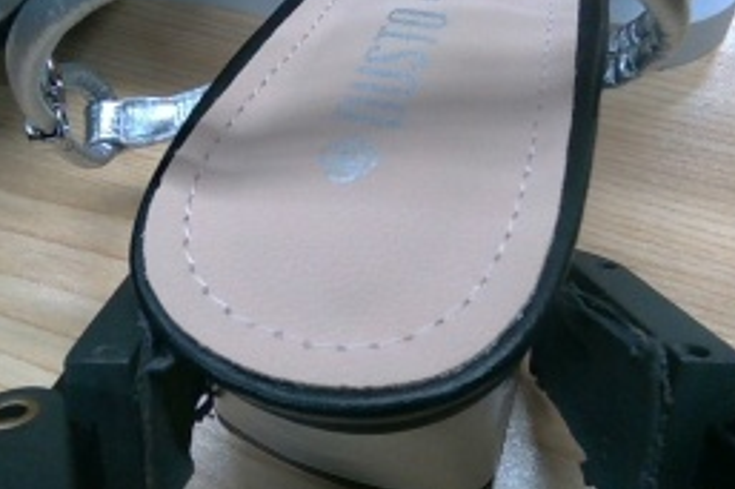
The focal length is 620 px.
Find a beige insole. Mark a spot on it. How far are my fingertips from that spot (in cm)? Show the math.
Where the fingertips would meet: at (367, 292), depth ≈ 11.2 cm
Beige insole: at (356, 207), depth ≈ 7.3 cm
Ahead = object depth - fingertip depth = 7.3 - 11.2 = -3.9 cm
Right of the fingertips ≈ -0.4 cm
Down from the fingertips ≈ -1.2 cm
Straight-line distance = √(ahead² + right² + down²) = √((-3.9)² + (-0.4)² + (-1.2)²) = 4.1 cm
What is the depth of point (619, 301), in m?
0.074
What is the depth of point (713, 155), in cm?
13.1
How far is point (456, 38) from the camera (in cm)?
8.8
